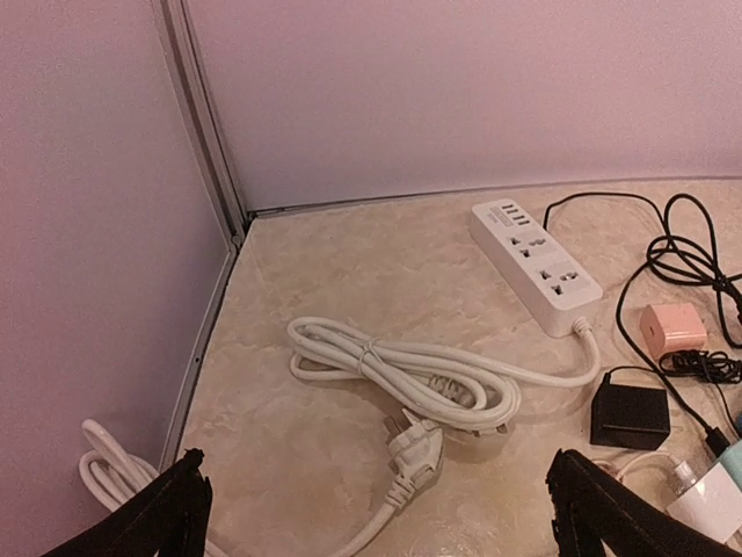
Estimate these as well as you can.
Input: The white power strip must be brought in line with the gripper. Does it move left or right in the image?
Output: Left.
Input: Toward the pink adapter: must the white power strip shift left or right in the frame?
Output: Right.
